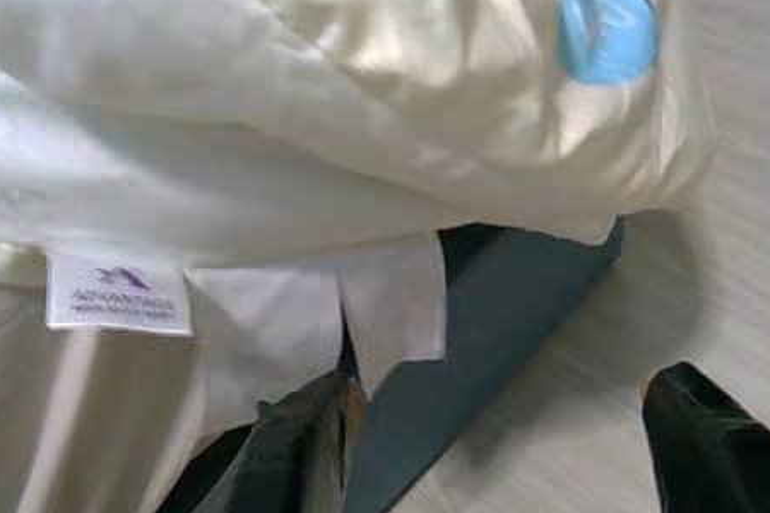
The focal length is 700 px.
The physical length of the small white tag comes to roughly 39 millimeters.
